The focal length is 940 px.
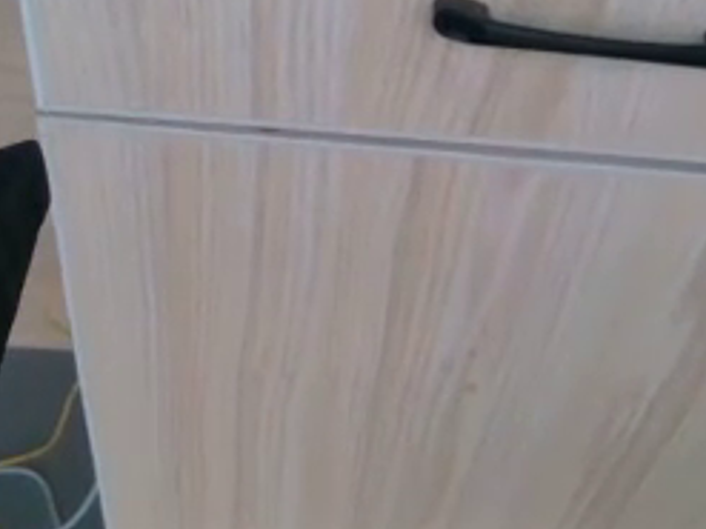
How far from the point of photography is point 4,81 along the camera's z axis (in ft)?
3.271

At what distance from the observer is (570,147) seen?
0.374 meters

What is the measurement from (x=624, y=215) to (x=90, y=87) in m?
0.221

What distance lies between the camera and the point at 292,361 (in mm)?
485

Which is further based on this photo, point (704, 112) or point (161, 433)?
point (161, 433)

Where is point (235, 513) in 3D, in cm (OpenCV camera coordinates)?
(-7.3, 15.3, 60.6)

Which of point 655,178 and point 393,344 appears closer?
point 655,178

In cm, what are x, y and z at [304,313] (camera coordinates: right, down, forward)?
(-2.3, 2.2, 45.4)

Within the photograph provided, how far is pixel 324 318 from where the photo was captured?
0.458 metres

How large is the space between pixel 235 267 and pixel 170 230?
0.116 feet

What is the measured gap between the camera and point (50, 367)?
50.42 inches

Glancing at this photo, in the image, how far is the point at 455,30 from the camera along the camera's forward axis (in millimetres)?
320

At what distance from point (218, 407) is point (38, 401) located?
813 mm

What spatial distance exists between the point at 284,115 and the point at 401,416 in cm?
21.4

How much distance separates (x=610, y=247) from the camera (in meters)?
0.416

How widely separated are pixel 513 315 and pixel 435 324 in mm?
36

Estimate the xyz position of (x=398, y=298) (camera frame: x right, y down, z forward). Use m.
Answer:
(0.021, 0.015, 0.445)

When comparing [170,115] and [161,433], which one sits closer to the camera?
[170,115]

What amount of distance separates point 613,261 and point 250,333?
17.2 centimetres

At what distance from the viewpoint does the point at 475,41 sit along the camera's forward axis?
32.1 cm

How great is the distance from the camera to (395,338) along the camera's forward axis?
468 mm
